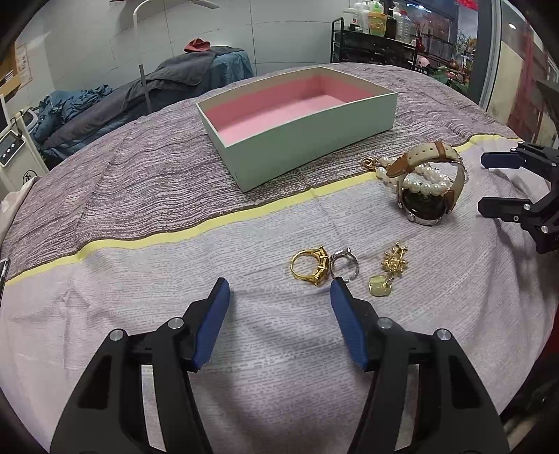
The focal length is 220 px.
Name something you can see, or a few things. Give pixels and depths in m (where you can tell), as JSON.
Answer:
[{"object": "pale green box", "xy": [300, 140], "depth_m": 0.171}, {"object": "gold earring", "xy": [388, 276], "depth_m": 0.117}, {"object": "gold ring", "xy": [309, 267]}, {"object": "striped cloth", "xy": [140, 196], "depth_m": 0.191}, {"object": "silver ring", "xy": [344, 267]}, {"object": "watch", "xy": [428, 196], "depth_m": 0.137}]

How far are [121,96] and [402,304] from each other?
1.16m

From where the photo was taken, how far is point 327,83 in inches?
10.71

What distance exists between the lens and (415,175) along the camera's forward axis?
0.508ft

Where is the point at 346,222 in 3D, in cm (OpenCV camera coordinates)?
(4.8, -0.2, 14.8)

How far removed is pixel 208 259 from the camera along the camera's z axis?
0.14 metres

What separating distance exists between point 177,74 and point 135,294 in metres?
0.85

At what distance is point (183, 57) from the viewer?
0.63 m

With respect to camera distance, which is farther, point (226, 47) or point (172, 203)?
point (226, 47)

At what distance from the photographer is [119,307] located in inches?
4.39

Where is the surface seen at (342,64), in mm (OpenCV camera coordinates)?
(165, -417, 424)

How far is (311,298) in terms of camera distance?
0.11 m

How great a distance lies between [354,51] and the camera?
0.64m

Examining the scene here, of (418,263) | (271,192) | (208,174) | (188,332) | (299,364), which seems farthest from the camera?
(208,174)

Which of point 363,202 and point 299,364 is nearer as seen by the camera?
point 299,364

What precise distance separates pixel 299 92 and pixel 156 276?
30.5 cm

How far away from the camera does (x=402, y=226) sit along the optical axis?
0.14 metres

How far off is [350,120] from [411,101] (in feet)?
0.68
